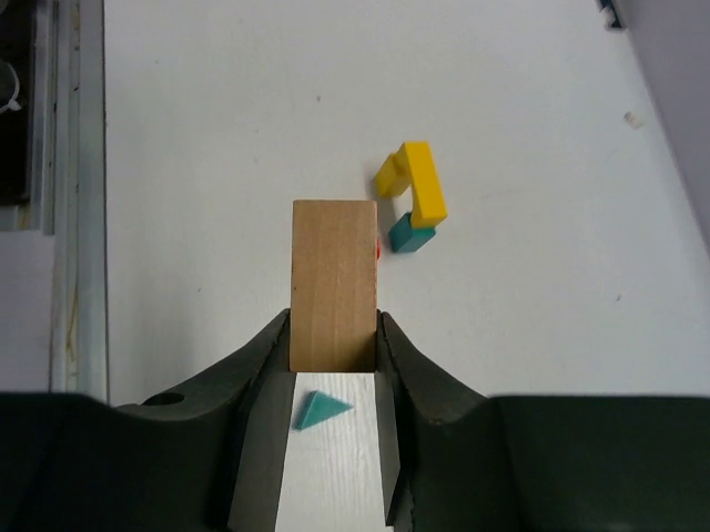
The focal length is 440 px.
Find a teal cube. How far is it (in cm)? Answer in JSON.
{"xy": [407, 238], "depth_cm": 40.7}
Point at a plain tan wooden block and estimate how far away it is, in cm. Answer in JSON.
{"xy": [334, 259], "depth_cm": 13.1}
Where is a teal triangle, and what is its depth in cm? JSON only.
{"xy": [322, 407], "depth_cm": 35.9}
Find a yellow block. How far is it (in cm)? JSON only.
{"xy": [407, 166], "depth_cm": 38.8}
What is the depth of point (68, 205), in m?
0.381
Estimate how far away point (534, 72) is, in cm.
56.6
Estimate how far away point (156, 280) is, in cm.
37.4
